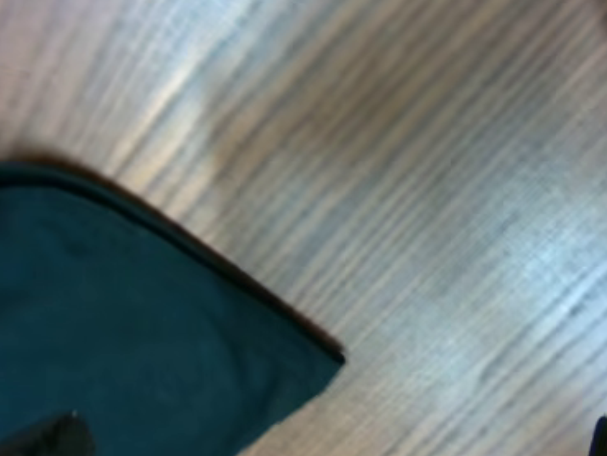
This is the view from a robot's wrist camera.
measured depth of the surface at (101, 331)	22 cm
straight-line distance the surface at (510, 361) to the surface at (464, 430)	4 cm
depth reading for the surface at (400, 272)	20 cm
